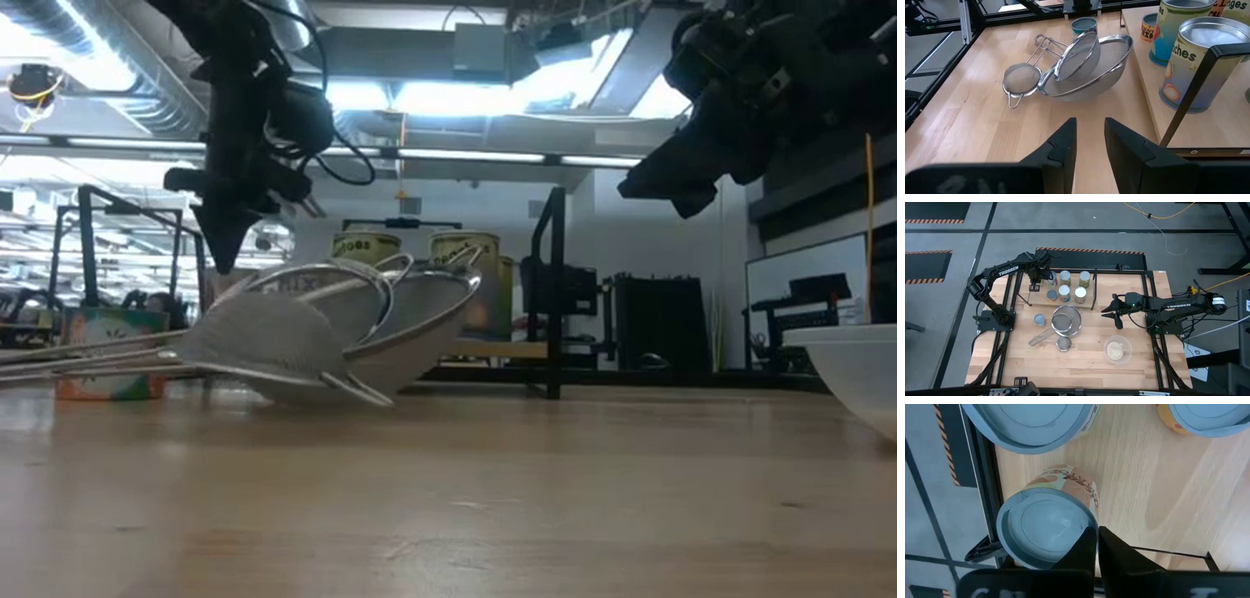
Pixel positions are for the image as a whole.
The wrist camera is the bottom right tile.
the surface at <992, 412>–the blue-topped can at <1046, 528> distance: 2.9 inches.
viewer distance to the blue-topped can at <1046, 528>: 4.7 inches.
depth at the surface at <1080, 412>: 3.0 inches.
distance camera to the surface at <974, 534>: 51.7 inches.
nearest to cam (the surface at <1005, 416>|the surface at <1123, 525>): The surface at <1005, 416>.
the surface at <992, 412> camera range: 3.4 inches.
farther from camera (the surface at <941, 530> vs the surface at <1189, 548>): The surface at <941, 530>.
